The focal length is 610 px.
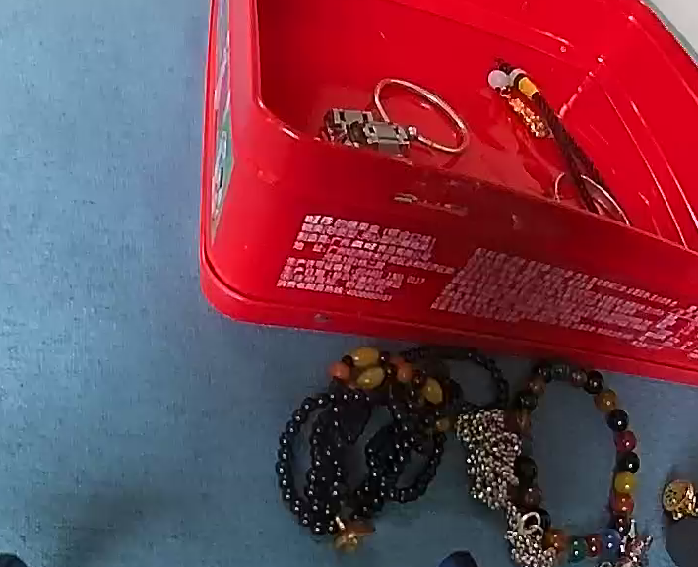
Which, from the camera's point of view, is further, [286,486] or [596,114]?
[596,114]

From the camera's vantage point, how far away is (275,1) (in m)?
0.262

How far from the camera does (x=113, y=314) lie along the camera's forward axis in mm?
142

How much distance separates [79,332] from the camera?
136mm

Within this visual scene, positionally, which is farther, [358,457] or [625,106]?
[625,106]

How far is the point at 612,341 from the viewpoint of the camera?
0.179m

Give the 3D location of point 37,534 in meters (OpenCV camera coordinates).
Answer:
(-0.064, 0.051, 0.106)

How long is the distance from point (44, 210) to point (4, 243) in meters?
0.016

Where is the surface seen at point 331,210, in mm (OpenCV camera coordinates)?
(-3, -15, 124)

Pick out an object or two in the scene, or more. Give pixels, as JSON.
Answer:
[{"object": "silver chain", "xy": [497, 472]}]

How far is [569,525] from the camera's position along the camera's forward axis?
0.157m

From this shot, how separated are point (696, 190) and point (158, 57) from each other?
0.846ft

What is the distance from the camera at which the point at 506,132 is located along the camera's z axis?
26.0 centimetres

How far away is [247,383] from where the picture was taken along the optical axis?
14.5cm

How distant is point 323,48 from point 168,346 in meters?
0.161

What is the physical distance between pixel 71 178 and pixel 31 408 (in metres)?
0.074

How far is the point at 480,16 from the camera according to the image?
12.35 inches

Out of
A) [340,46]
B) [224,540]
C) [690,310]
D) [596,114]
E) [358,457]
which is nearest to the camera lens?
[224,540]
